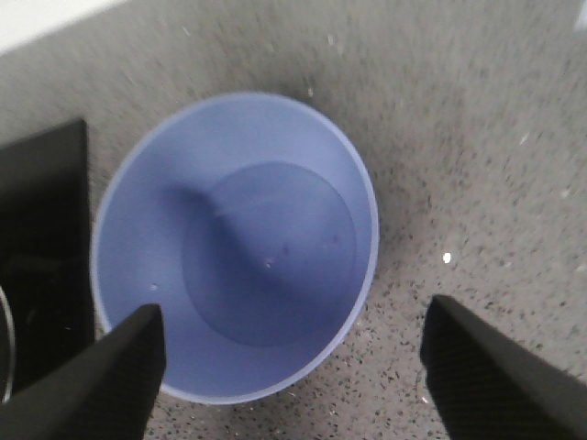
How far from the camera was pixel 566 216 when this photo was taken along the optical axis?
23.6 cm

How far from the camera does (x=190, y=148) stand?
0.27 m

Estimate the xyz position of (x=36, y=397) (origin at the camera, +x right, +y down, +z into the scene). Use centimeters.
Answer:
(-4.2, 3.0, 7.3)

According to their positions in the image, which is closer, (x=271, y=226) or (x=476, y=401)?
(x=476, y=401)

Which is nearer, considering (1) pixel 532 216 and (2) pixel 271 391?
(2) pixel 271 391

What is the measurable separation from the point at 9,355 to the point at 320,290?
22.3 centimetres

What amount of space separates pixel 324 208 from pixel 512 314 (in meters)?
0.12

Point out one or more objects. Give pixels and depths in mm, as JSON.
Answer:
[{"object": "periwinkle bowl", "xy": [238, 247], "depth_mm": 287}]

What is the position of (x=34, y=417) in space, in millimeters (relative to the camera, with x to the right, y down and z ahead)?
(-39, 31, 67)

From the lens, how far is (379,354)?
0.25 metres

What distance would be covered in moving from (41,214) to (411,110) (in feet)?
0.91

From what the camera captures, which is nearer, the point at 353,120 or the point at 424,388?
the point at 424,388

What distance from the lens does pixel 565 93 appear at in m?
0.25

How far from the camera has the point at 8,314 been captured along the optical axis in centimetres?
32.2

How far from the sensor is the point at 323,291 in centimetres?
26.2

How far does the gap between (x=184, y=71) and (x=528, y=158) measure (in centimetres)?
24.2

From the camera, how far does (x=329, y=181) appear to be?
27.5 cm

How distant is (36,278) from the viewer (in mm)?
326
